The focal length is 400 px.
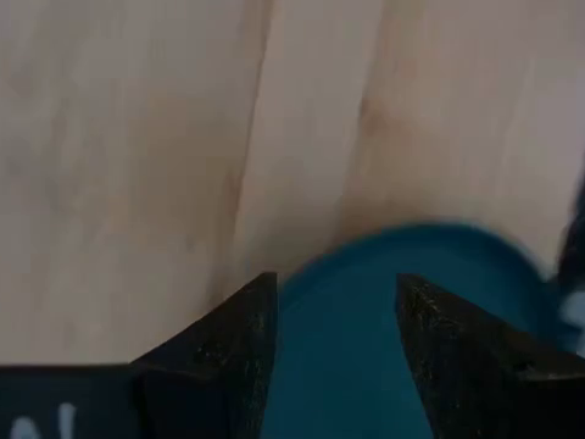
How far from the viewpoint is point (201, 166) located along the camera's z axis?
0.526ft

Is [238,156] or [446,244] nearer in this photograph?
[238,156]

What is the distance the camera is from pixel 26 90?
0.135 metres

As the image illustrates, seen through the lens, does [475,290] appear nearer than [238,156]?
No

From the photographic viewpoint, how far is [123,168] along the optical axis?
15.0cm

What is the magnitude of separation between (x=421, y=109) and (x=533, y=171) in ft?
0.298

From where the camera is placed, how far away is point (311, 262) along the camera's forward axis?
187 millimetres

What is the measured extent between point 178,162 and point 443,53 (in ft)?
0.445

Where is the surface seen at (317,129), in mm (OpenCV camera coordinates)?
(11, -39, 174)

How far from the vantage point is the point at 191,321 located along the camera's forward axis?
17.1cm

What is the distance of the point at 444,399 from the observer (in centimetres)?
7.6

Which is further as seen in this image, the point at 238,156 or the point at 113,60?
the point at 238,156

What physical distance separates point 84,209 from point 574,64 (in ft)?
0.872

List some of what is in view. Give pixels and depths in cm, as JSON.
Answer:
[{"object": "dark teal plate", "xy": [346, 335], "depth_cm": 18.5}]

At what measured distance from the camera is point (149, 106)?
149mm

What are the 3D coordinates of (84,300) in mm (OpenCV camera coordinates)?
(-80, 31, 154)

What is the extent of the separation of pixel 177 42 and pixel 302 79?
5.2cm

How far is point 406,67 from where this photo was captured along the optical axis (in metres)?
0.184
